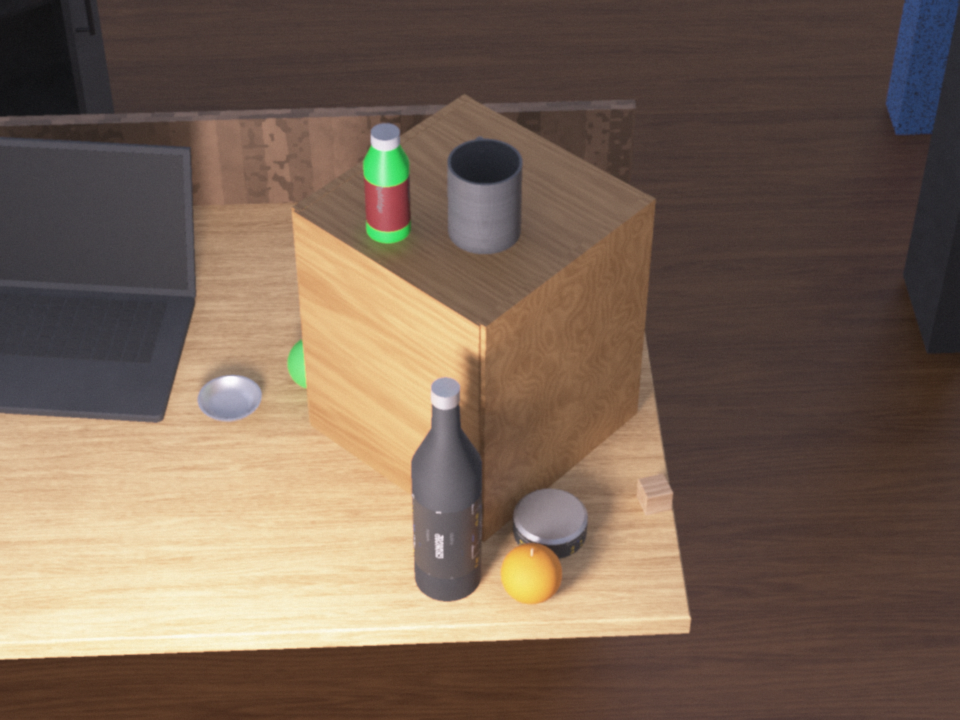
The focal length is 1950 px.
Query: Give the depth of the bowl at (229, 398) relative to the camera. Answer in meters.
Result: 2.41
Query: What's the depth to the laptop at (94, 277)? Answer in meters.
Result: 2.53
Query: Tell me if the can at (551, 521) is nearer to the camera than 3 m. Return a boolean.
Result: True
